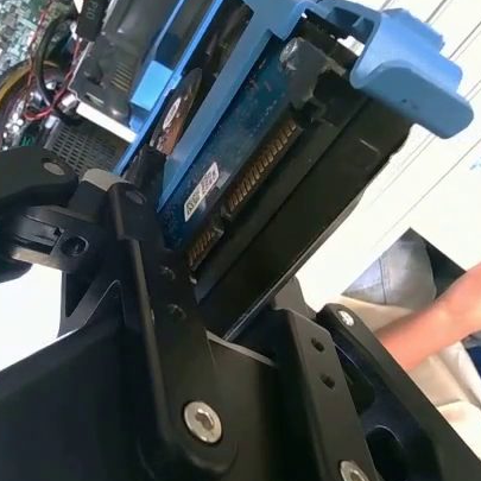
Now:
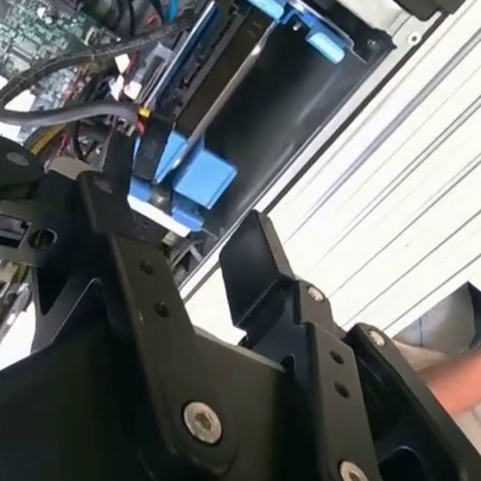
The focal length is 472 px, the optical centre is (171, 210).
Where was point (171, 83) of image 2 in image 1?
[122, 0]
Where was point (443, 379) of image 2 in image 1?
[404, 332]
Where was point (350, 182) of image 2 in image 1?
hidden
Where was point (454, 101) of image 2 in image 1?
hidden
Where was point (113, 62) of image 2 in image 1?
[73, 8]
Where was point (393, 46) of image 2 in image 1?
out of view
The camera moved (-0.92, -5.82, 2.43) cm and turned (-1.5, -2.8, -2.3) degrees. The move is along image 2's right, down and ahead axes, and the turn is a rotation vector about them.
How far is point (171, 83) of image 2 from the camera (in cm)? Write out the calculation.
Match in image 1: (122, 0)
Lens distortion: small
Without the rotation = (122, 0) rotated by (1.5, 2.8, 2.3) degrees = (154, -16)
Shift in y = -16 - 83 = -99 px
Pixels from centre = -16 - 210 = -226 px
Depth = (focal length × move down - pixels from centre × move ahead) / shift = (472 × (-5.82) - (-226) × 2.43) / (-99) = (-2747.04 - (-549.18)) / (-99) = -2197.86 / (-99) = 22.2 cm
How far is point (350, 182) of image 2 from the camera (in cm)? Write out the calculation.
Match in image 1: hidden, so can't triangulate
Depth by eye ≈ 40.3 cm
